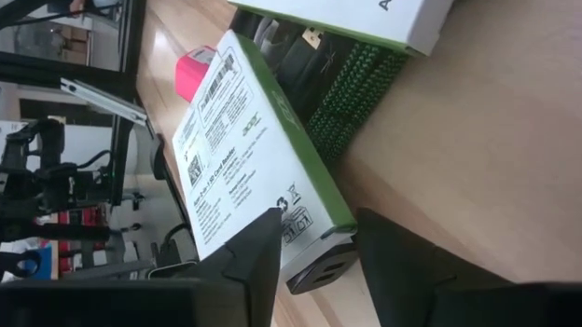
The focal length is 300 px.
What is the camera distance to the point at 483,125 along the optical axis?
10.1 centimetres

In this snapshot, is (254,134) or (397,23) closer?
(397,23)

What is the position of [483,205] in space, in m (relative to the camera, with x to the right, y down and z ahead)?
(0.064, 0.014, 0.101)

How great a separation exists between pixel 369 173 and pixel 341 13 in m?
0.07

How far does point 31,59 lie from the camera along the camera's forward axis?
45.9 centimetres

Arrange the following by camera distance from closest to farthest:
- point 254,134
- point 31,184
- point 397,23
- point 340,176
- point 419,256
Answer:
point 419,256 < point 397,23 < point 254,134 < point 340,176 < point 31,184

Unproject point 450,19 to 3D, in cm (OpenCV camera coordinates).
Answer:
(5.8, -5.2, 11.0)

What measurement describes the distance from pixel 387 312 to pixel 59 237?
61.3 centimetres

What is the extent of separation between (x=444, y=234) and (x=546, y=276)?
0.100ft

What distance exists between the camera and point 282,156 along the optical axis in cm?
11.5

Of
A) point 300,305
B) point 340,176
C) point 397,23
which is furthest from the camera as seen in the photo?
point 300,305

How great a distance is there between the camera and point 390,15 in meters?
0.09

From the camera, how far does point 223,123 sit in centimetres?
14.7

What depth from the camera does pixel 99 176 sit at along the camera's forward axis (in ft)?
2.10

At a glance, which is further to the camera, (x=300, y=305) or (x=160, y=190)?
(x=160, y=190)

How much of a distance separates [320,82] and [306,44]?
22 mm

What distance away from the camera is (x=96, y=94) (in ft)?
1.60

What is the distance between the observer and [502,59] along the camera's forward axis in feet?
0.32

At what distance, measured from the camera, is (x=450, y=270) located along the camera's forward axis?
0.06 meters

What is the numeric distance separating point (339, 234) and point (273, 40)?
0.355 ft

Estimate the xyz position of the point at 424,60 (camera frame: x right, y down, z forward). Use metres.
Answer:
(0.052, -0.040, 0.117)

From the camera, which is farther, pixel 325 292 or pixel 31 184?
pixel 31 184

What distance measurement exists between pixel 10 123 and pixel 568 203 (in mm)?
4897
